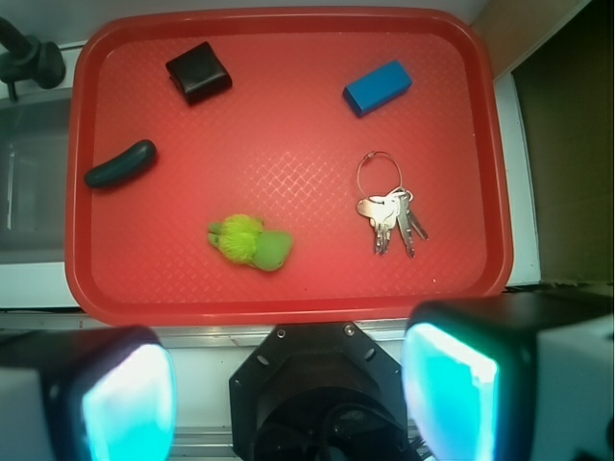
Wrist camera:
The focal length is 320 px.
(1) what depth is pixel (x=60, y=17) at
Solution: The depth is 28.7 centimeters.
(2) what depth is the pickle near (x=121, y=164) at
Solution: The depth is 27.6 centimeters.
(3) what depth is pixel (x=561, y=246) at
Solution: The depth is 27.7 centimeters.
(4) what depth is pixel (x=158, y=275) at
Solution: The depth is 28.8 centimeters.
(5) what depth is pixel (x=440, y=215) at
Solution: The depth is 29.8 centimeters.
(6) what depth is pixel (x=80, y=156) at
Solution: The depth is 28.8 centimeters.
